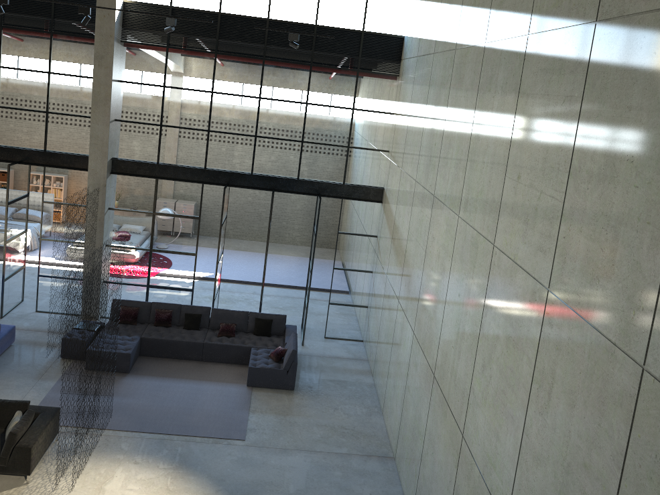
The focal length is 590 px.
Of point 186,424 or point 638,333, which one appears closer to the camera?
point 638,333

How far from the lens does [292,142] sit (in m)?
13.4

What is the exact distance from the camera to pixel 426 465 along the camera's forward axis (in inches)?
337

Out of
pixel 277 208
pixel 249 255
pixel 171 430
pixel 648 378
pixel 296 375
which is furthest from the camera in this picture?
pixel 277 208

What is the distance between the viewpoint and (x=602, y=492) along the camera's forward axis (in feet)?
14.1

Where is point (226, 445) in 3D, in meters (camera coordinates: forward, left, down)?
(10.28, 1.72, 3.24)

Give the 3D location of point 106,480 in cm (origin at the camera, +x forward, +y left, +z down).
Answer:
(914, 327, 337)

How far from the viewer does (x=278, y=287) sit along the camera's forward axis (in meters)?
17.8

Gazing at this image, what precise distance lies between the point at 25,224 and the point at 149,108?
419cm

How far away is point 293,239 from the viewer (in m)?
22.2

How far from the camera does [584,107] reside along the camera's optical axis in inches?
186

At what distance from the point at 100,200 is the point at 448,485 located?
9.53 meters

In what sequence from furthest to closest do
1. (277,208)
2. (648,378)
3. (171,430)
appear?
1. (277,208)
2. (171,430)
3. (648,378)

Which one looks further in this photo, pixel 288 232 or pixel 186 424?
pixel 288 232

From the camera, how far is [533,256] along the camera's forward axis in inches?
218

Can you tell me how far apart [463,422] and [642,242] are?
3893mm

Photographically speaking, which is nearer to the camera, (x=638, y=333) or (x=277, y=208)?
(x=638, y=333)

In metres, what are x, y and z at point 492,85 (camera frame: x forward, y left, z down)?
(6.93, -1.97, -1.95)

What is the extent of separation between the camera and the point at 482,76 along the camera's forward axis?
733 centimetres

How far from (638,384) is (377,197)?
33.5 feet

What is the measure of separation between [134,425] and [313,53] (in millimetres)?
8286

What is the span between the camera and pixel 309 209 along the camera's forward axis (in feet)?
71.9

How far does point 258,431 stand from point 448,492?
4203 mm
